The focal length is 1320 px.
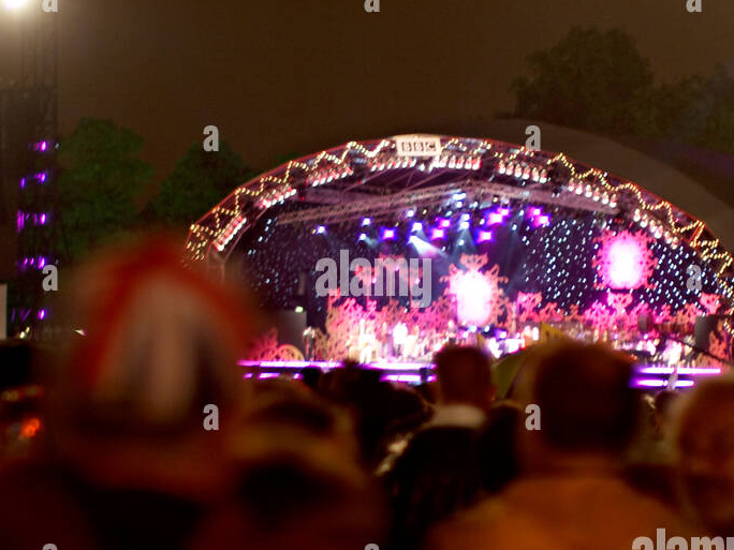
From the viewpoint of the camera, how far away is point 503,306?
27327 mm

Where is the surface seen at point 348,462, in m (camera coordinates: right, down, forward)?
(-0.02, 0.24, 1.65)

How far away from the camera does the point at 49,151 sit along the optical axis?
22.3 meters

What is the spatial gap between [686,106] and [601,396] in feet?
169

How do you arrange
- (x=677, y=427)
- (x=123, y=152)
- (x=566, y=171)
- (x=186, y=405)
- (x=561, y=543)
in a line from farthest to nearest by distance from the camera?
(x=123, y=152) → (x=566, y=171) → (x=677, y=427) → (x=561, y=543) → (x=186, y=405)

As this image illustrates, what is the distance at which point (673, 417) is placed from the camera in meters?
2.72

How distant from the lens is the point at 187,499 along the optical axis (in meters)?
1.55

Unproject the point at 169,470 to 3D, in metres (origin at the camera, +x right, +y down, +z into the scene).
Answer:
(-0.23, 0.23, 1.54)

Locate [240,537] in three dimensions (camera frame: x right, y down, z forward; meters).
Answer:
(-0.14, 0.30, 1.50)

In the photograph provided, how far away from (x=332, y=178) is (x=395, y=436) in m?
19.1

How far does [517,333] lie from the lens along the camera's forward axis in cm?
2515

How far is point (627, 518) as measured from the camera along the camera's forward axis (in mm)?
2105

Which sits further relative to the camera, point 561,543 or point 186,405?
point 561,543

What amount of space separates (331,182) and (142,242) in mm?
24037

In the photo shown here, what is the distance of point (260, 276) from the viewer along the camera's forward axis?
2893 cm

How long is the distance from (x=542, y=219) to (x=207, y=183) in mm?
26736

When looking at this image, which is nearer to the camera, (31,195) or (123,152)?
(31,195)

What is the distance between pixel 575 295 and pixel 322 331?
5.57 meters

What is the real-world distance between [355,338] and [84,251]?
2319 cm

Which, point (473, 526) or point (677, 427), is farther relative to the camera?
point (677, 427)

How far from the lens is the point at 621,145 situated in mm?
22385

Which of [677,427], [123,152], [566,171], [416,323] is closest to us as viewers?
[677,427]

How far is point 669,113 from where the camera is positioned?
52155mm
